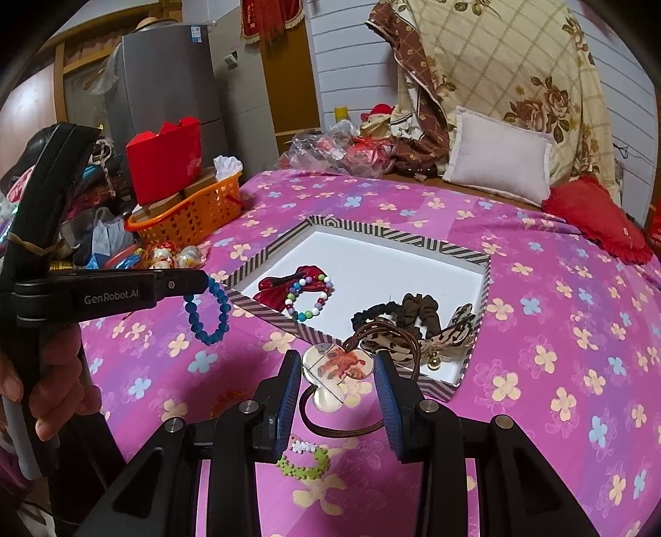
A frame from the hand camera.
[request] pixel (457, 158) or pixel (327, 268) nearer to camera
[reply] pixel (327, 268)
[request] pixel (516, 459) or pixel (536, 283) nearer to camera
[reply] pixel (516, 459)
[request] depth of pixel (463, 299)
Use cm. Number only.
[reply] 31.3
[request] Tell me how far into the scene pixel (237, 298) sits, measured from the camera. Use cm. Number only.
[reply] 34.2
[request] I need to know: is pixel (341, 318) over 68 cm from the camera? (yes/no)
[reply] no
